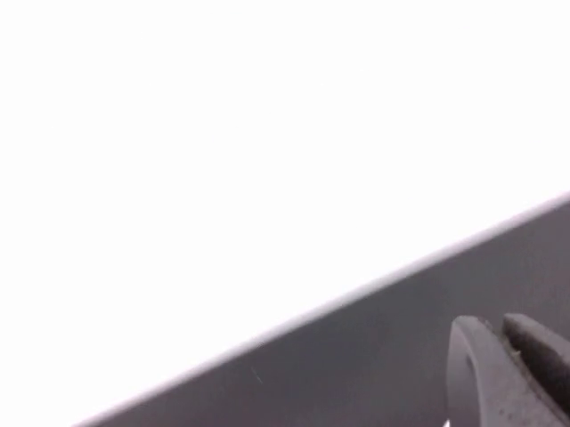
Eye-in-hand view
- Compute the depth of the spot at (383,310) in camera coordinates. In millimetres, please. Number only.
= 519
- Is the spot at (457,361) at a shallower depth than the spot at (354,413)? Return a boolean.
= True
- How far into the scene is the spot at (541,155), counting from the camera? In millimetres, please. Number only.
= 487
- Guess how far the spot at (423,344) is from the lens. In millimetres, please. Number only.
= 495
